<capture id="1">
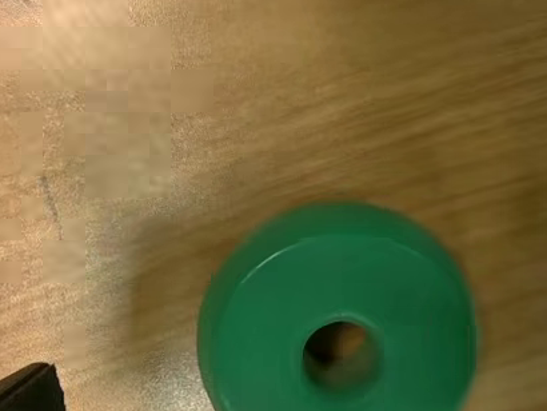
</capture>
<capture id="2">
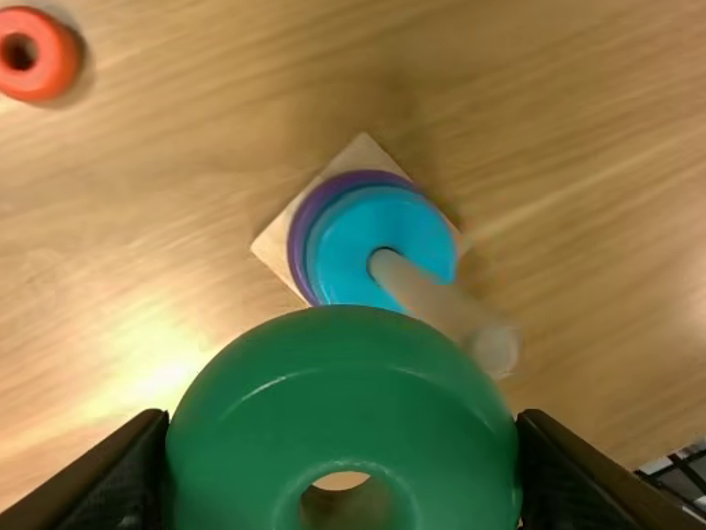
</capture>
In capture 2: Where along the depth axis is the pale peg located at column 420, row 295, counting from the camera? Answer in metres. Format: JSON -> {"answer_m": 0.170}
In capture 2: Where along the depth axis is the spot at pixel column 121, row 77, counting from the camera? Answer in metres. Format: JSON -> {"answer_m": 0.268}
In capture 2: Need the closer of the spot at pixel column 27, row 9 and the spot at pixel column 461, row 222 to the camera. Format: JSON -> {"answer": "spot at pixel column 27, row 9"}
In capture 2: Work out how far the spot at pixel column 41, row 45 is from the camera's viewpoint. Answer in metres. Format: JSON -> {"answer_m": 0.242}
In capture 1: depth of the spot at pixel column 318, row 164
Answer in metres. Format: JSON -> {"answer_m": 0.114}
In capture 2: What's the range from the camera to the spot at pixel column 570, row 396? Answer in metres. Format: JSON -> {"answer_m": 0.335}
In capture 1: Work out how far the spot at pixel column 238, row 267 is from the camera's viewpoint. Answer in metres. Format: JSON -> {"answer_m": 0.102}
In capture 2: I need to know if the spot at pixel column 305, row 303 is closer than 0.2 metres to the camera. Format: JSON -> {"answer": false}
